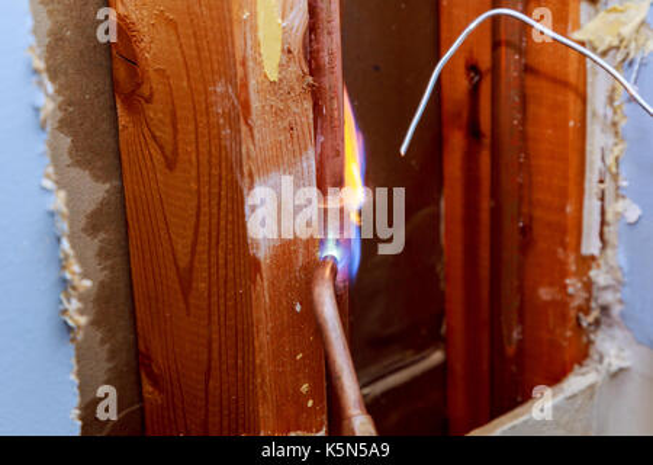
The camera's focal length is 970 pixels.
What's the biggest dimension of the soldering flame @ <353, 179>? [m]
Answer: 0.095
What's the z-distance of the soldering flame @ <353, 179> from the camera? [m]
Answer: 0.489
